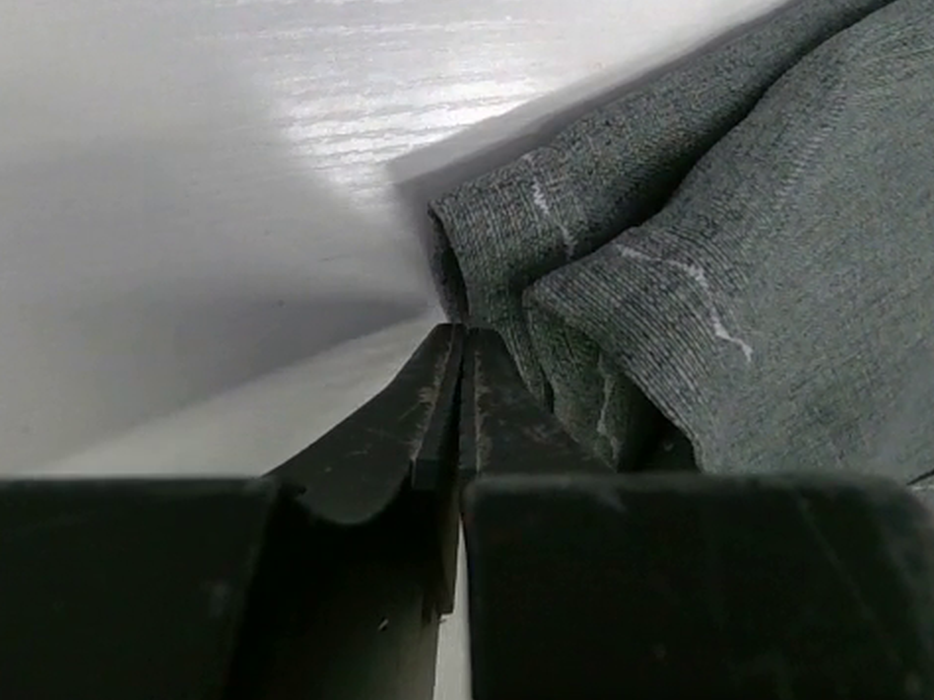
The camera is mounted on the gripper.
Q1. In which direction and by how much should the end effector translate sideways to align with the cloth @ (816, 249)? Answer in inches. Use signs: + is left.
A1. -3.4

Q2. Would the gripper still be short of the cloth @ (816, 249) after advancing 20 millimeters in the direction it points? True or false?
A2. true

